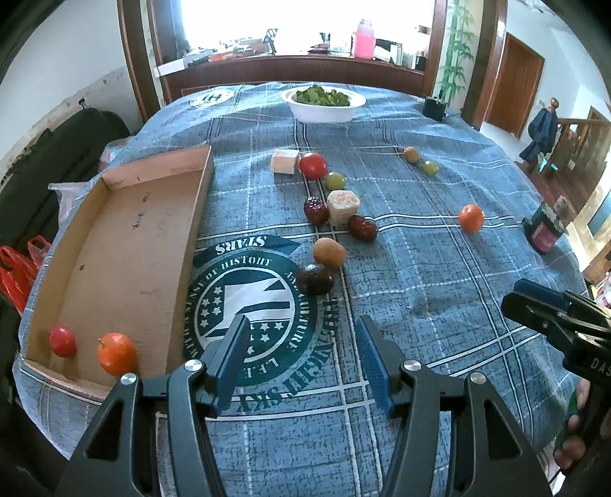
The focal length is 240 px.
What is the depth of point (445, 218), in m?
0.237
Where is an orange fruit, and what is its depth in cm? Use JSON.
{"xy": [472, 214], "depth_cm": 20.9}
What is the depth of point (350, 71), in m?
0.624
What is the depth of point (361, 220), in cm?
21.2
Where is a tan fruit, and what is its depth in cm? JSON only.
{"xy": [329, 252], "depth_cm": 18.7}
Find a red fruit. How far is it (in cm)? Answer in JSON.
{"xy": [312, 164], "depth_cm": 25.7}
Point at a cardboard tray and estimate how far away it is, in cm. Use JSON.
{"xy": [119, 266], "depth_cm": 19.4}
